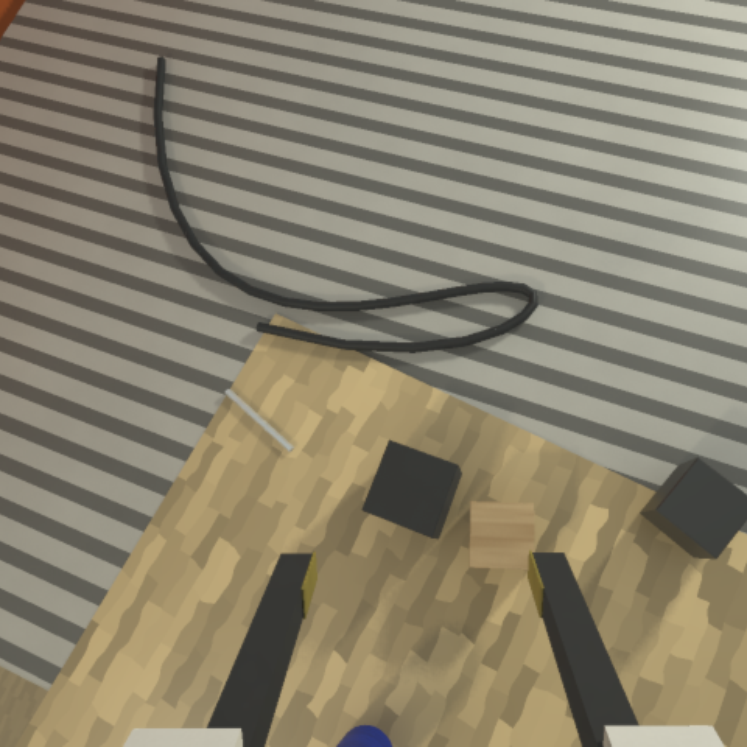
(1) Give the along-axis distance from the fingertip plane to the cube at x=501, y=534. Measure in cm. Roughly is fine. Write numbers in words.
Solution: nine centimetres
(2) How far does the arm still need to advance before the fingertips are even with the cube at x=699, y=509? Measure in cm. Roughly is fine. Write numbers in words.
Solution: eight centimetres
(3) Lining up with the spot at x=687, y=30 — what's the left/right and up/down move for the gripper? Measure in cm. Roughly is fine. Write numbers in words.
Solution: right seventeen centimetres, then up twenty-one centimetres
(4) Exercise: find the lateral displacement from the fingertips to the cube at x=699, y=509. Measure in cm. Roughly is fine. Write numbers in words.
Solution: right twelve centimetres
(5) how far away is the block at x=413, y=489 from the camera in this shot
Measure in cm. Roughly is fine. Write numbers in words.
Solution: twenty-seven centimetres
